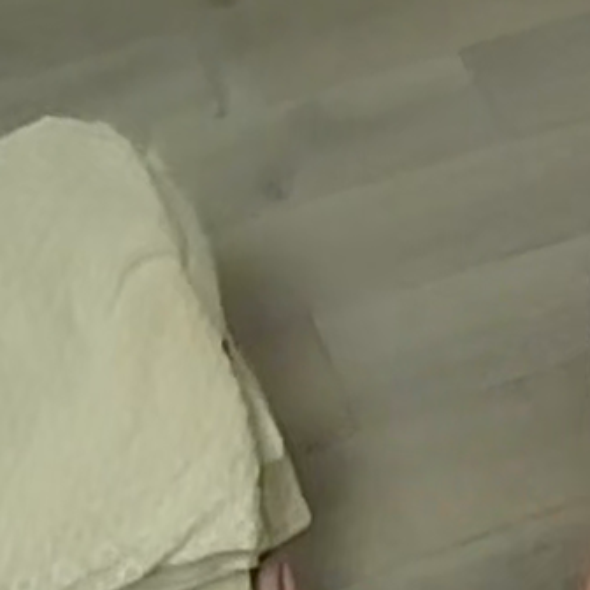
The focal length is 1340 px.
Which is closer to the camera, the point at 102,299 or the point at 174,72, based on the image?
the point at 102,299

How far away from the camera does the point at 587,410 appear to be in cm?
139.3

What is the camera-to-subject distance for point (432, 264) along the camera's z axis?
4.941ft

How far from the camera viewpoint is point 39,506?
779 millimetres

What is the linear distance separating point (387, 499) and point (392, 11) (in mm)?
598

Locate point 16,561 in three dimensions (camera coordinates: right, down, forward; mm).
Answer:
(-160, 153, 774)

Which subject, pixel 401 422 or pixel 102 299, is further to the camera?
pixel 401 422

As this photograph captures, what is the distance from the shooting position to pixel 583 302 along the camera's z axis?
149.4 cm

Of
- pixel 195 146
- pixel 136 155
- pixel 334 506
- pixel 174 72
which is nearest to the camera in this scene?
pixel 136 155

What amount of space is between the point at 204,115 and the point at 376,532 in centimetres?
50.9

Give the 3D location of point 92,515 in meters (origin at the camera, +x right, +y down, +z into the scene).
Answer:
(-0.118, 0.128, 0.785)

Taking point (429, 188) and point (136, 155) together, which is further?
point (429, 188)

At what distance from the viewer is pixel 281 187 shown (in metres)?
1.502

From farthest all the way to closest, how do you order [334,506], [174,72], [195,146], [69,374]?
[174,72] > [195,146] > [334,506] > [69,374]

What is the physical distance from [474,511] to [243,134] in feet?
1.616

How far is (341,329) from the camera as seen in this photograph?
1.439 m

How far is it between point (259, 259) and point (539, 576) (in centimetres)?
44.2

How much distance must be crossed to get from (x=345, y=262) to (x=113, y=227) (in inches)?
26.25

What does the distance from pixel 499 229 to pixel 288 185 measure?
9.87 inches

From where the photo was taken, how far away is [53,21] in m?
1.765

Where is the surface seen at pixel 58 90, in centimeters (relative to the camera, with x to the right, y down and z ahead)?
(-29.3, -25.3, 164.8)

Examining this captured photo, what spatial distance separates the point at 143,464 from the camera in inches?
31.17

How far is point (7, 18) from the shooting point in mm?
1741
